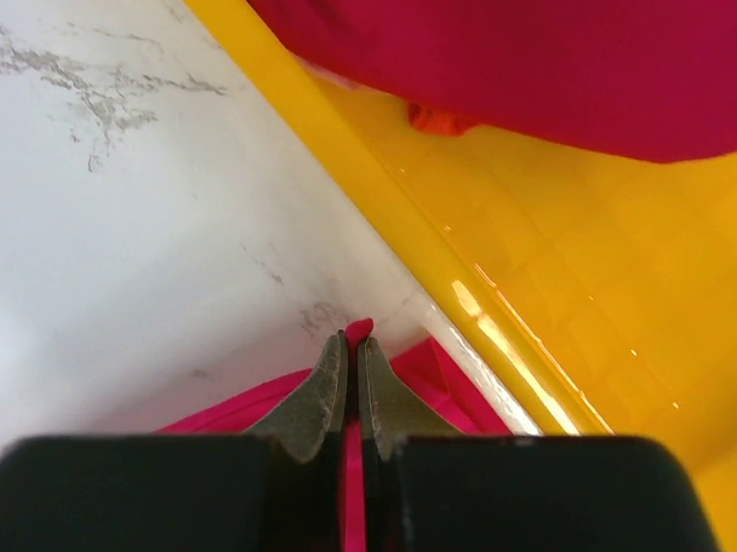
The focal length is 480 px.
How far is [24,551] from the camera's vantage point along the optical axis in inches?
1.13

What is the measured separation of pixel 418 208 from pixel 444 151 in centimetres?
6.6

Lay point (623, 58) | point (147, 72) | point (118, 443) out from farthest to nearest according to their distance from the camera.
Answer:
point (147, 72), point (623, 58), point (118, 443)

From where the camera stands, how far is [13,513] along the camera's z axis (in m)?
0.030

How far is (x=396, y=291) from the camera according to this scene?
0.184 metres

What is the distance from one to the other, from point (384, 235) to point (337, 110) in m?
0.033

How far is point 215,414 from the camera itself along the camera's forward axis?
0.187 meters

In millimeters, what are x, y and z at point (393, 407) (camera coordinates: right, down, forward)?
(5, 25, 89)

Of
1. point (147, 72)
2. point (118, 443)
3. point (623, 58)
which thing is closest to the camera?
point (118, 443)

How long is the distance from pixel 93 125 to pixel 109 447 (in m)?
0.182

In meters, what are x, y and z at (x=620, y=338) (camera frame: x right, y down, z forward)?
(0.097, 0.024, 0.184)

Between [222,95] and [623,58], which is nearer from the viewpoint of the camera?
[623,58]

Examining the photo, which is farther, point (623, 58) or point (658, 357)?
point (658, 357)

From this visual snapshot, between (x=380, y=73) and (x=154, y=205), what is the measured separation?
102 millimetres

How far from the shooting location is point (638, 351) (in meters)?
0.184

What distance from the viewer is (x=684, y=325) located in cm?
18.4

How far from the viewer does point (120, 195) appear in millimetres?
180

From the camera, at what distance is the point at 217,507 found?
0.030 m

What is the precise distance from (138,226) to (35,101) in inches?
2.38

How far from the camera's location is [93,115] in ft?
0.580

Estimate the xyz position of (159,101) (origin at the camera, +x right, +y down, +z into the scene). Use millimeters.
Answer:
(-79, -66, 177)

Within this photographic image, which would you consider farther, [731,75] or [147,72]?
[147,72]

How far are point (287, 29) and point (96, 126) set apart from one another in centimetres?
9.6
